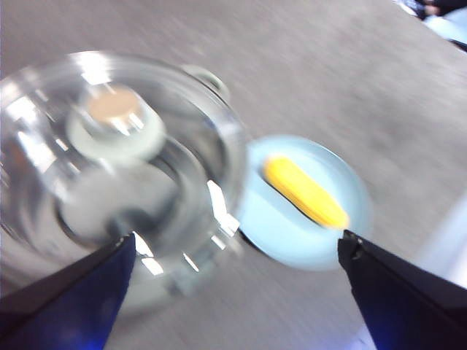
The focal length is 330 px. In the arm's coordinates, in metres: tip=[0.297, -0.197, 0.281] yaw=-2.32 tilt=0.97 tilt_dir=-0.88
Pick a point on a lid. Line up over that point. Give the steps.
Lid: pixel (110, 146)
Going straight down, the gripper lands at: (192, 342)
Offset right in the picture ≈ -0.086 m
Offset up in the picture ≈ 0.117 m
Picture right, in the arm's axes = (cos(yaw), sin(yaw)) = (cos(-2.32), sin(-2.32)) = (-0.681, -0.732)
Picture up, in the arm's axes = (-sin(yaw), cos(yaw)) = (0.732, -0.681)
Move = offset right * picture right + offset up * picture up = -0.086 * (-0.681, -0.732) + 0.117 * (0.732, -0.681) = (0.144, -0.017) m
Target = tip + move = (0.297, -0.197) + (0.144, -0.017) = (0.441, -0.214) m
Length of the move = sqrt(0.144^2 + (-0.017)^2) = 0.145 m
Lined up before the move (within 0.02 m)? 0.145 >= 0.02, so no
